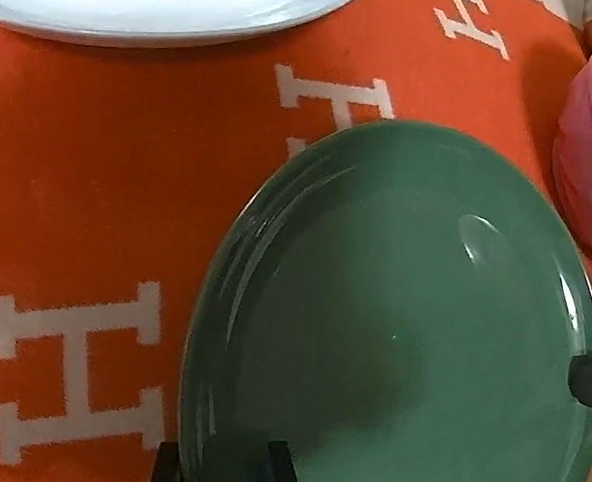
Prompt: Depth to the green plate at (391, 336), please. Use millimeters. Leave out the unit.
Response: 146

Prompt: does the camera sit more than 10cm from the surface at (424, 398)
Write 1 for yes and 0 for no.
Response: 1

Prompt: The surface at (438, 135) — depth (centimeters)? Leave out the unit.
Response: 15.5

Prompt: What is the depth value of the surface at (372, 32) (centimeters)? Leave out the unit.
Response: 18.2

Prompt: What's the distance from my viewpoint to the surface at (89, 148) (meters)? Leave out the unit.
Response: 0.126

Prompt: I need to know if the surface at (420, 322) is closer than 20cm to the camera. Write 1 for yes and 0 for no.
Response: 1

